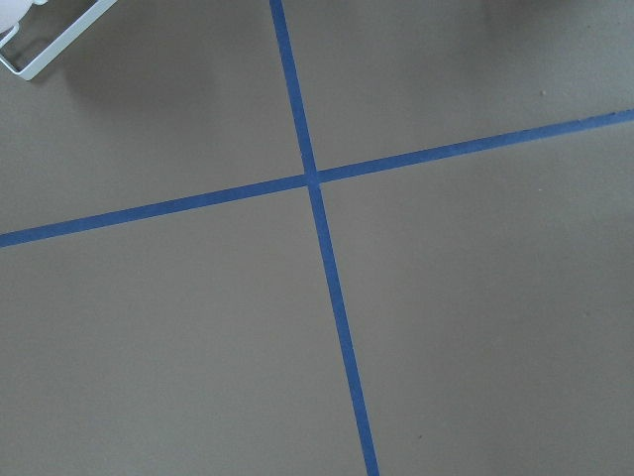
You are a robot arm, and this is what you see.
1. How far away from the viewer does the spot at pixel (x=206, y=111) sit in inches?
14.6 in
2. Distance between the spot at pixel (x=7, y=278) and the spot at pixel (x=251, y=361) please
Report lengths in inches.
8.0 in
3. how far away is the spot at pixel (x=206, y=111) from the spot at pixel (x=24, y=133)
Report lengths in inches.
5.6 in
4. In this picture, how far from the camera is the spot at pixel (x=7, y=278) in inches?
14.2 in
5. Measure the spot at pixel (x=542, y=67) to the spot at pixel (x=233, y=150), straight line. Report lengths in inches.
10.6 in
6. Quick sanity check: the spot at pixel (x=27, y=135) more than 6 in out from the camera?
yes
